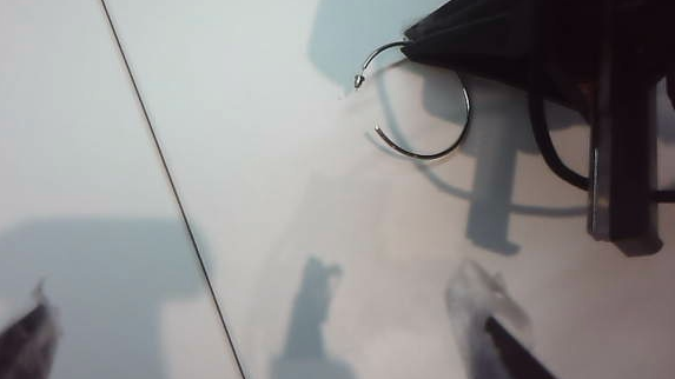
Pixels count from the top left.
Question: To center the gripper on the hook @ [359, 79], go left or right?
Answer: Right.

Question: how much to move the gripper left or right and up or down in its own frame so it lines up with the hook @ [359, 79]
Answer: 32 mm to the right, 27 mm down.

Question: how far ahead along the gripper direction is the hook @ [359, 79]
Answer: 157 mm.

